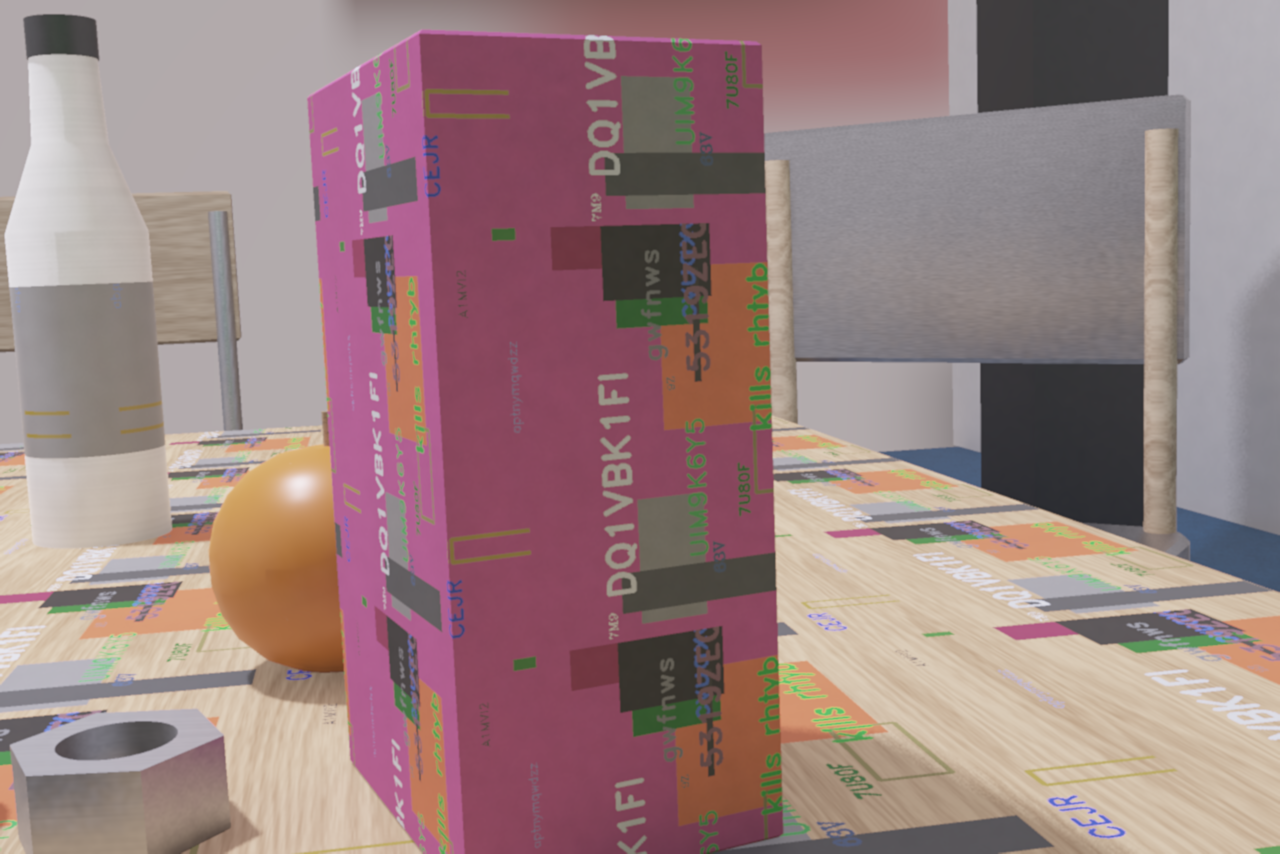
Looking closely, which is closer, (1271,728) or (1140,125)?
(1271,728)

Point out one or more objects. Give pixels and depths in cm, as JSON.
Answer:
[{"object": "box", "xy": [553, 439], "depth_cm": 25.0}]

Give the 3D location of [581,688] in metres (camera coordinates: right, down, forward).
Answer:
(-0.011, 0.048, 0.257)

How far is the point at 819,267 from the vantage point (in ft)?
4.688

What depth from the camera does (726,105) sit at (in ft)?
0.850

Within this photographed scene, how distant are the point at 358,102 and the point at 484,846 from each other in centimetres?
14.3

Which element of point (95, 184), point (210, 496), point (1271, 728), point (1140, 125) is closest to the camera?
point (1271, 728)

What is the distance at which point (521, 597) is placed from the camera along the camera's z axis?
250mm

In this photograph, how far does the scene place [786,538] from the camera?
1.889 feet

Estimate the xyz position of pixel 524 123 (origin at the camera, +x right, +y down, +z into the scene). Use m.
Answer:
(-0.020, -0.053, 0.243)

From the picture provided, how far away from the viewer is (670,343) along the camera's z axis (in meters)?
0.258

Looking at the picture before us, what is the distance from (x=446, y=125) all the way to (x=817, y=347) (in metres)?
1.224

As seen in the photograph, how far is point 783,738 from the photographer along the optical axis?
0.337 m

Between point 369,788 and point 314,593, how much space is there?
77 mm

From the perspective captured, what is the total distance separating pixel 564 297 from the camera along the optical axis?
0.816ft

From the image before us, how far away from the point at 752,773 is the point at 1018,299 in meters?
1.116

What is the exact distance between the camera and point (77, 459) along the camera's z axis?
0.609 metres

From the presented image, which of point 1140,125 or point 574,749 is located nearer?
point 574,749
